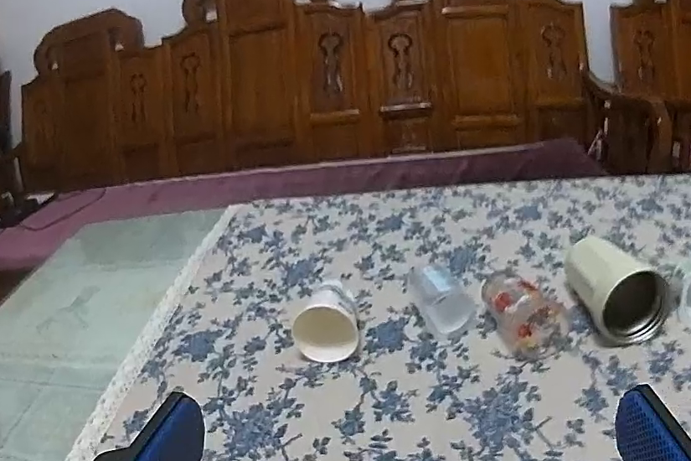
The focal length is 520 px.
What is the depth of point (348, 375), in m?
0.527
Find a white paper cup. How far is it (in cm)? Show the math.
Pixel: (326, 328)
Opposite edges: (325, 282), (325, 362)
Size in pixels = 362 - 282 = 80 px
Actual size ≈ 8.9 cm
Distance = focal length × actual size / size in pixels = 520 × 8.9 / 80 = 57.9 cm
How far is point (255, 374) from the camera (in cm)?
53.1
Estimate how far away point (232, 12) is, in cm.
151.1
